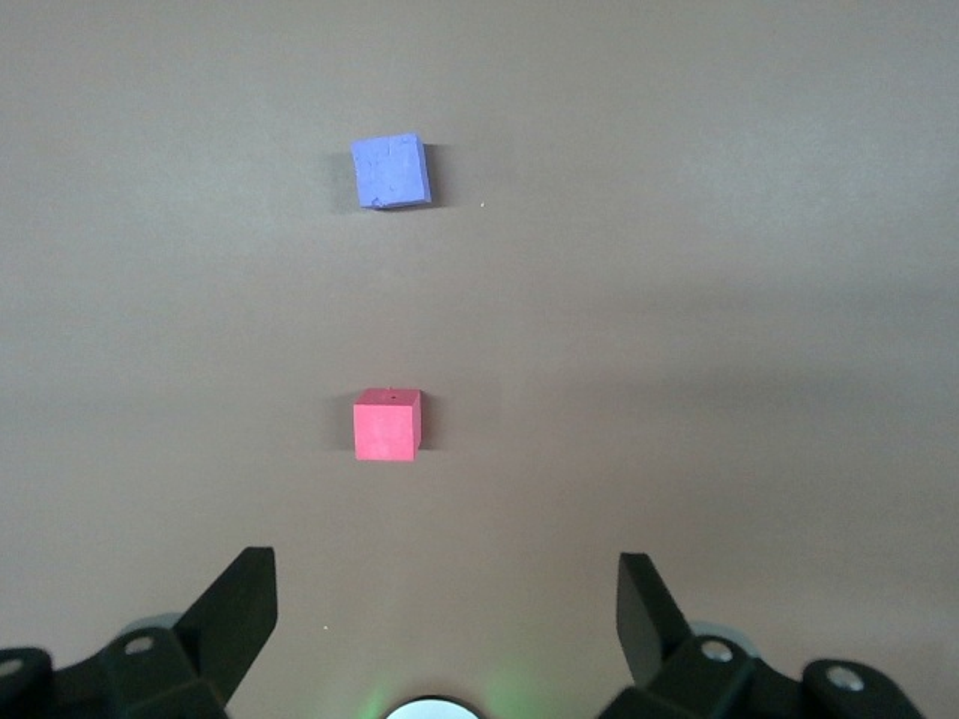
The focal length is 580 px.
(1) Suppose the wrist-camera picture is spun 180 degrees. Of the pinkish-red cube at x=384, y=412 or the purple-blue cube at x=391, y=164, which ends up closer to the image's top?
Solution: The pinkish-red cube.
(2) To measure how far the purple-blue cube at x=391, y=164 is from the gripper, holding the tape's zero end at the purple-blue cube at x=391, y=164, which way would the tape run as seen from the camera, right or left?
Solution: Right.
